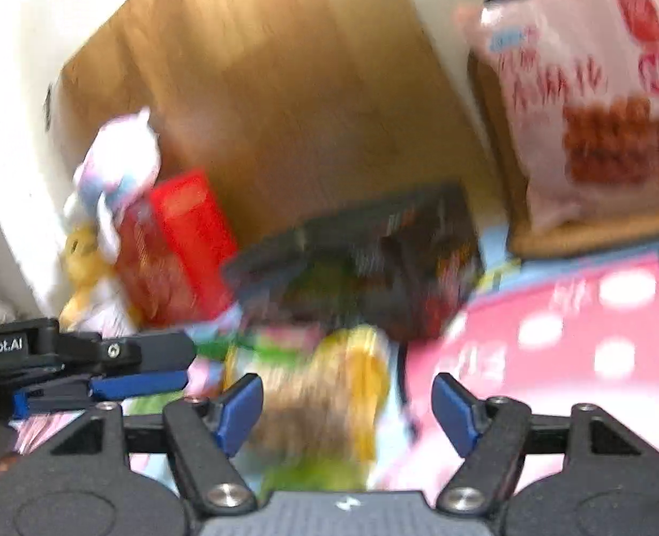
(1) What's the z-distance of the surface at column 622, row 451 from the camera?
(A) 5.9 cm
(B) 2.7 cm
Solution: A
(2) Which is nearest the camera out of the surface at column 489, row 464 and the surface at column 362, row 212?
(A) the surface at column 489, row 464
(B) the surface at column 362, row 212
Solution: A
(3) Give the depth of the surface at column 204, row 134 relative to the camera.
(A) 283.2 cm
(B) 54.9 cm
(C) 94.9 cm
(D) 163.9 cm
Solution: B
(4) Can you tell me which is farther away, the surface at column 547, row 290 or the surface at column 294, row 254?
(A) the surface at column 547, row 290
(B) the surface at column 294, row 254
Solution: B
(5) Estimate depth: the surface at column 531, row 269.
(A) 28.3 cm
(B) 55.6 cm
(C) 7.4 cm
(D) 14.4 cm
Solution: A
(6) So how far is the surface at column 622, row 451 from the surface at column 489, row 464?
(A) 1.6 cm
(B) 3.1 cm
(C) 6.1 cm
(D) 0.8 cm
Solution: B
